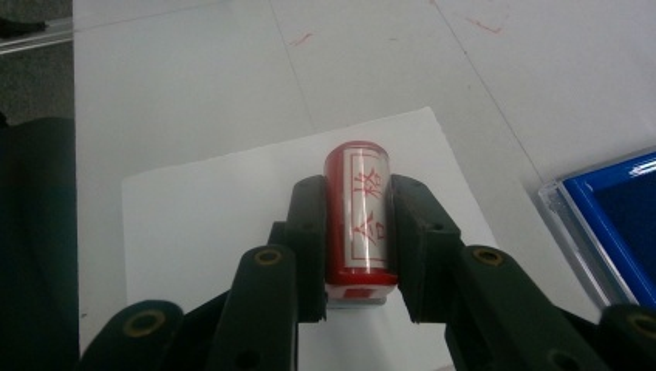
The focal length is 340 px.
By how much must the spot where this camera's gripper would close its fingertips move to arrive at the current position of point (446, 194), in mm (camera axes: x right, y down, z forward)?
(42, -5, 32)

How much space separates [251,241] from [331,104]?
0.251 feet

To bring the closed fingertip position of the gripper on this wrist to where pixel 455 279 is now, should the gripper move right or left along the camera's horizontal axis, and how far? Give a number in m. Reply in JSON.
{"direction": "right", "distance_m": 0.018}

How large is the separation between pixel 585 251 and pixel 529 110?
0.072 m

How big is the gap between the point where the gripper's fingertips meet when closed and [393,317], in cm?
4.5

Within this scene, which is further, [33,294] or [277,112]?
[33,294]

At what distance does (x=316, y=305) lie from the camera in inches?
3.00

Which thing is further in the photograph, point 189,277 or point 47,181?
point 47,181

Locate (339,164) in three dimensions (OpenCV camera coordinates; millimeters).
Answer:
(4, -6, 98)

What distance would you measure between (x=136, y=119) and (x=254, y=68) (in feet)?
0.204

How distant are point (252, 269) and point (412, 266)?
0.120ft

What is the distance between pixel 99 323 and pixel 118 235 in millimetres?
34

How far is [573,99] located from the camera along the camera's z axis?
16.8 centimetres

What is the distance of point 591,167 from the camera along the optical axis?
137 mm

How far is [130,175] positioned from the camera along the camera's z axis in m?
0.148

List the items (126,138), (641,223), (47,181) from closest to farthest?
1. (641,223)
2. (126,138)
3. (47,181)

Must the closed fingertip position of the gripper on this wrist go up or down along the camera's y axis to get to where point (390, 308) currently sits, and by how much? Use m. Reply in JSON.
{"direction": "down", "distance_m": 0.038}

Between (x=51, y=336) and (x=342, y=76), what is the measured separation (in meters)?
0.218

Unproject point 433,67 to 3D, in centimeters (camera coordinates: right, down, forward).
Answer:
(5.6, -6.2, 17.5)

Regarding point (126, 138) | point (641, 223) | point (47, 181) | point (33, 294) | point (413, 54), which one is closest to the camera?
point (641, 223)

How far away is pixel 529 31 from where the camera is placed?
18.6cm

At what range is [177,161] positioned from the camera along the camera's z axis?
15.1cm

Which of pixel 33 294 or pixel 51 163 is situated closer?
pixel 33 294

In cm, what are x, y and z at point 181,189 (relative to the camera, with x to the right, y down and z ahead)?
(-6.2, 0.1, 14.4)

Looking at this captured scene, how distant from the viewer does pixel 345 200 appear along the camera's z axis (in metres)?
0.092

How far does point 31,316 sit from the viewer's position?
0.634ft

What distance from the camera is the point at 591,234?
127mm
